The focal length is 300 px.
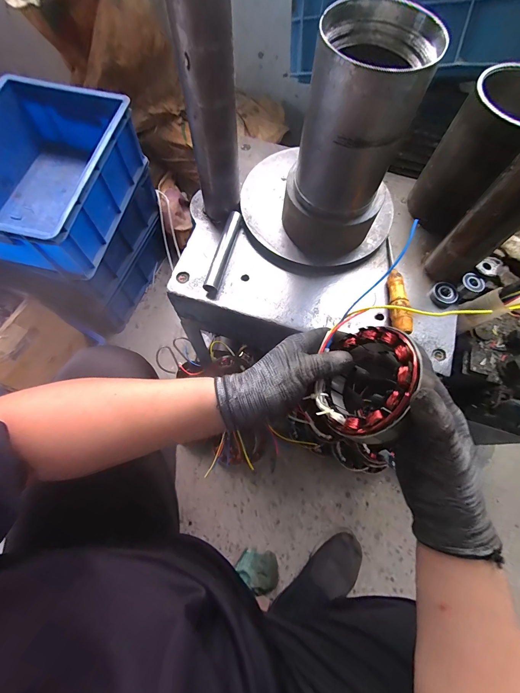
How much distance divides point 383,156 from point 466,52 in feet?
0.962

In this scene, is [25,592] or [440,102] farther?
[440,102]

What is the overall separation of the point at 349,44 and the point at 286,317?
0.323 meters

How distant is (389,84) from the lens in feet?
0.880

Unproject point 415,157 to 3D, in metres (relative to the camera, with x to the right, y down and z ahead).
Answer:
(0.344, -0.419, 0.654)

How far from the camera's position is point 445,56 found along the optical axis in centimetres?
47.1

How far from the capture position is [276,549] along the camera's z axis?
74.6 centimetres

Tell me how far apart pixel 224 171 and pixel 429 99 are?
471 millimetres

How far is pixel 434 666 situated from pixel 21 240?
811 mm

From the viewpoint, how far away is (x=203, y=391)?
307 mm

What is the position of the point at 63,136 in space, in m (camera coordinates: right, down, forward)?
(-0.506, -0.542, 0.762)

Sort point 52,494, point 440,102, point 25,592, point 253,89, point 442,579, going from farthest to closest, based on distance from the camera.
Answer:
point 253,89, point 440,102, point 52,494, point 442,579, point 25,592

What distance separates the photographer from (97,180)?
2.001 ft

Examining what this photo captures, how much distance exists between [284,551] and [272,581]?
0.232ft

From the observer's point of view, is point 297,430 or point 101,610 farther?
point 297,430

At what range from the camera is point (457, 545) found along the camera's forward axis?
0.800 feet

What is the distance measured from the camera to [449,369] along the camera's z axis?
17.47 inches

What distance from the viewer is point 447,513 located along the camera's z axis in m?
0.247

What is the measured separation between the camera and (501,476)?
81.3cm

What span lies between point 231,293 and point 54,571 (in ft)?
1.257

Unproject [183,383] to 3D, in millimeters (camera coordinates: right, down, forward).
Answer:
(-83, 40, 320)

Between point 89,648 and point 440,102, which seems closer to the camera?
point 89,648

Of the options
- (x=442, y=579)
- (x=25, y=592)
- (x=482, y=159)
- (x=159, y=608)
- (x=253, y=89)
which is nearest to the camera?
(x=25, y=592)
